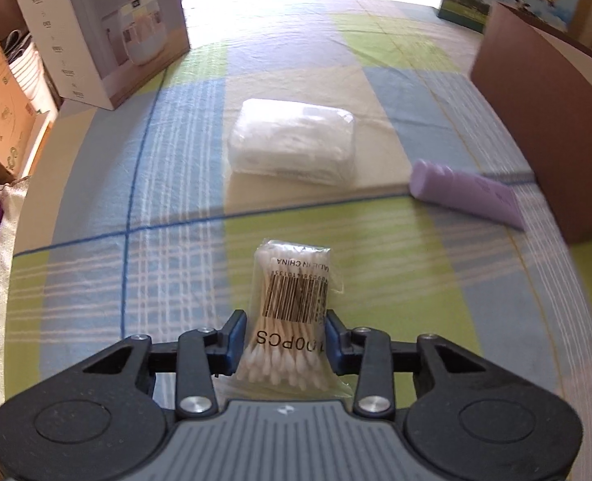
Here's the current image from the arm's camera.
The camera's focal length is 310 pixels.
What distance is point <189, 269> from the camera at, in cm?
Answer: 18.4 cm
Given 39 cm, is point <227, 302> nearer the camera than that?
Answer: yes
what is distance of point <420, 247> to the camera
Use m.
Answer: 0.196 m
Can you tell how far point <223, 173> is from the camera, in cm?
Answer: 21.9 cm
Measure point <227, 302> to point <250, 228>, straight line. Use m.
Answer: 0.052 m
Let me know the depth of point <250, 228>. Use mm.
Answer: 199 mm
